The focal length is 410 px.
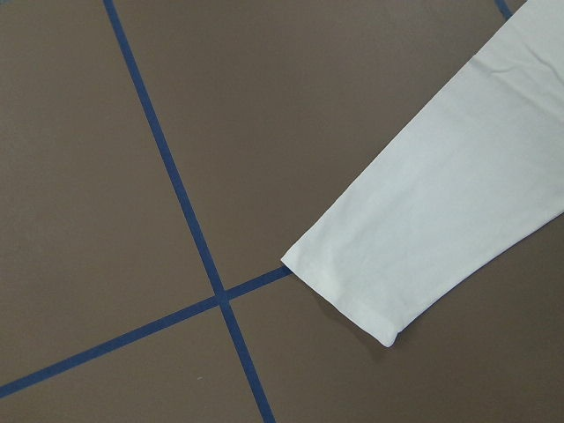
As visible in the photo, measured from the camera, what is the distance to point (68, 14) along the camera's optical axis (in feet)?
1.483

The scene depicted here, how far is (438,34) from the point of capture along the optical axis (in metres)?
0.443

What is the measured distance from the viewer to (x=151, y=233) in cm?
40.4

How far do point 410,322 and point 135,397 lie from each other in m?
0.263

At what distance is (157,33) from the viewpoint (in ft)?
1.465

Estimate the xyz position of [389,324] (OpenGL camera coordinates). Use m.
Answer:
(0.099, -0.103, -0.380)

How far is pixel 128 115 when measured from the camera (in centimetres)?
42.8

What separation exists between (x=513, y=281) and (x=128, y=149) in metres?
0.402

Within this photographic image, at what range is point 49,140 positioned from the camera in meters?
0.424

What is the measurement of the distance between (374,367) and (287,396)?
0.275 ft

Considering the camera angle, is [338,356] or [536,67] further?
[536,67]

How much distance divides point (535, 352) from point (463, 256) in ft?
0.352

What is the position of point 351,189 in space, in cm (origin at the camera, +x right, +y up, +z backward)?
(6.9, 2.4, -41.0)

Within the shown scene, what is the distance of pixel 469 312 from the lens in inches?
15.20

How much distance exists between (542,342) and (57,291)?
461 mm

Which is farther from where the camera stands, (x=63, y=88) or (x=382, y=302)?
(x=63, y=88)

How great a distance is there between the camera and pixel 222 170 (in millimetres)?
416

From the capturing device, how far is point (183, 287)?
1.292ft

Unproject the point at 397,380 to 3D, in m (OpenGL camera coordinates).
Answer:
(0.106, -0.153, -0.376)

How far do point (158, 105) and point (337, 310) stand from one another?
0.278 metres

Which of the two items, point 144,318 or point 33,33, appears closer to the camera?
point 144,318
